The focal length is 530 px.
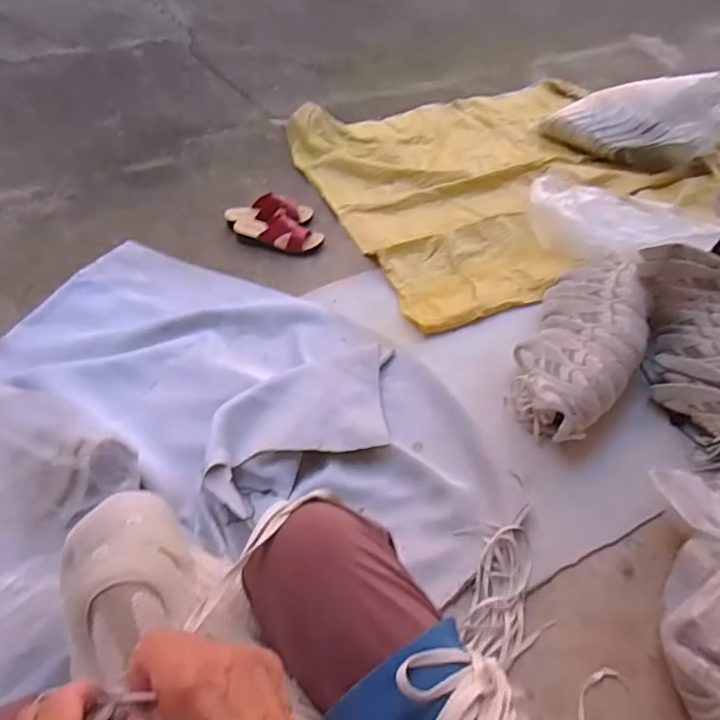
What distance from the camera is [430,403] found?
41.04 inches

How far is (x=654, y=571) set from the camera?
88.5 cm

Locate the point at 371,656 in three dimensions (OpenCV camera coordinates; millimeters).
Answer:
(8, 200, 359)

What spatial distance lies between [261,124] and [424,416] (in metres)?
1.38

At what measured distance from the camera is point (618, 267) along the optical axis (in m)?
1.19

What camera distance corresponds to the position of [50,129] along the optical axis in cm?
177.3

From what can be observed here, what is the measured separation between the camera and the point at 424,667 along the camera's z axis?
0.36 metres

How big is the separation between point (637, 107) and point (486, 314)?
41.66 inches

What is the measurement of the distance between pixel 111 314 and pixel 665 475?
1.10 meters

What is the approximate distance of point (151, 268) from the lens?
1.26m

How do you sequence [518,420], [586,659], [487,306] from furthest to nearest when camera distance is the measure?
[487,306] > [518,420] > [586,659]

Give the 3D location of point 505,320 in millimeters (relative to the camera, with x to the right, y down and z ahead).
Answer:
(325, -88, 1194)

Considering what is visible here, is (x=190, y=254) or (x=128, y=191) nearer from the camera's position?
(x=190, y=254)

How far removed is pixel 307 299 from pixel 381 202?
1.638 ft

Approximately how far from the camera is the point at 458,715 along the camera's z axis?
349mm

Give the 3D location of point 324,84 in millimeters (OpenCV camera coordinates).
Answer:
(-155, -1189, 2309)

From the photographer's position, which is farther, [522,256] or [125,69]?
[125,69]

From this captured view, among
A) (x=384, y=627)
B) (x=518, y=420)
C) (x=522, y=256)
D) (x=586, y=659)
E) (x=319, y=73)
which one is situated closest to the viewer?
(x=384, y=627)

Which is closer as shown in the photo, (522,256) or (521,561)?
(521,561)

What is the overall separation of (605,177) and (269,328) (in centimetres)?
120.6

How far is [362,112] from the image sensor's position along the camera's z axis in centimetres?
213.5

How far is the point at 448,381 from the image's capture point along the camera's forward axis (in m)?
1.08

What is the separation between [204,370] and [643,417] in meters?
0.91
